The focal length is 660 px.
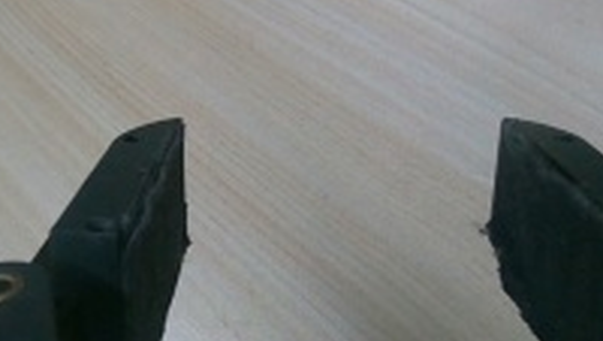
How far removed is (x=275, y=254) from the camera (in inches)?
6.75

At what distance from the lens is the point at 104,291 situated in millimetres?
73

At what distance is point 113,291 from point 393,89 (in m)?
0.123

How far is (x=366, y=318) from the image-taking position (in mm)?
159

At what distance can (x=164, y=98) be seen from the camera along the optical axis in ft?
0.659

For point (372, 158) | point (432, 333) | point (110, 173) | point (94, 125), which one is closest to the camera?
point (110, 173)

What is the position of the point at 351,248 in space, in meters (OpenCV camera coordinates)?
(0.012, 0.019, 0.167)

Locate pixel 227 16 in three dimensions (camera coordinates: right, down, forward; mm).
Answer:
(-24, -49, 207)

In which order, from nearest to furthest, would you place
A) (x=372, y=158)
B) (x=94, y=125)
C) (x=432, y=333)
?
(x=432, y=333) < (x=372, y=158) < (x=94, y=125)

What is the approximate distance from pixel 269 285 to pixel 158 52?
0.087 metres

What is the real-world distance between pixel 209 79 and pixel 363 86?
0.158 ft

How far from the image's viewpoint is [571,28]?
174 mm

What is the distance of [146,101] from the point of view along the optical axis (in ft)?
0.664

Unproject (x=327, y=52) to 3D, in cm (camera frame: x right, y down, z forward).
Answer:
(0.7, -3.5, 19.1)

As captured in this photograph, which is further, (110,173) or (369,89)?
(369,89)

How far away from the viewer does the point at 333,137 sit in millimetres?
180

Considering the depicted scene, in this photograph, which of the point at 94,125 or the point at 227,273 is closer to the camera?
the point at 227,273

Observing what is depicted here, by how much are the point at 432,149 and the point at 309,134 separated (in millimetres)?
34

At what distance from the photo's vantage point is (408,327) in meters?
0.156

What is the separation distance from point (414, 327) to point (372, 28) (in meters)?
0.085

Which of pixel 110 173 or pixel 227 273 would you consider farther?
pixel 227 273

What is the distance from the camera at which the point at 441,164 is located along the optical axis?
169 mm
